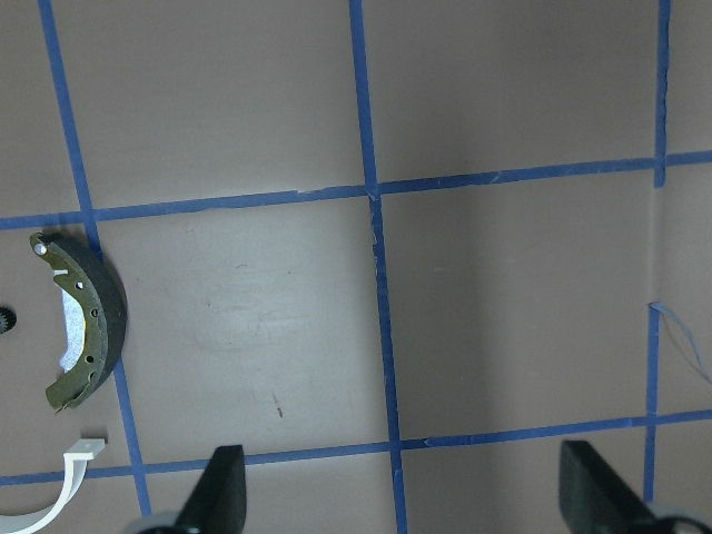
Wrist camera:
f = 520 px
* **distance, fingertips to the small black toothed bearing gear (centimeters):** 43
